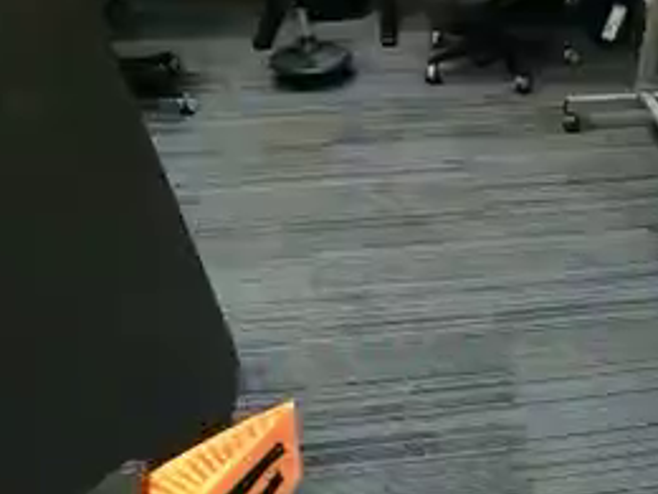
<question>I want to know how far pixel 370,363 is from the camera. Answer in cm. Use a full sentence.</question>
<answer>Pixel 370,363 appears at a camera distance of 131.9 cm.</answer>
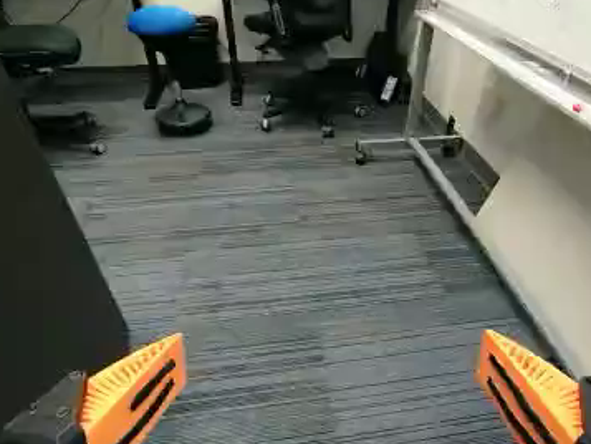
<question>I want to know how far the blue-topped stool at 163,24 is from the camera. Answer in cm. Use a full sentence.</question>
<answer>The blue-topped stool at 163,24 appears at a camera distance of 197.6 cm.</answer>
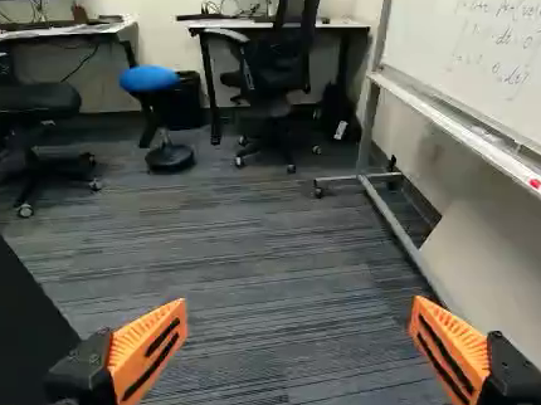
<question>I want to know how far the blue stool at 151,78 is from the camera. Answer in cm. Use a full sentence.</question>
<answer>The blue stool at 151,78 appears at a camera distance of 179.5 cm.</answer>
